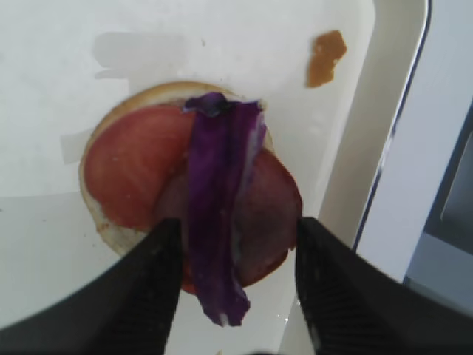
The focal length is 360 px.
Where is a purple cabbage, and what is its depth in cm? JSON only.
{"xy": [229, 129], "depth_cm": 12.8}
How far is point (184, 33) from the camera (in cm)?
15.2
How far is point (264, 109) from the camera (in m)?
0.169
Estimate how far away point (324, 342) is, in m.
0.091
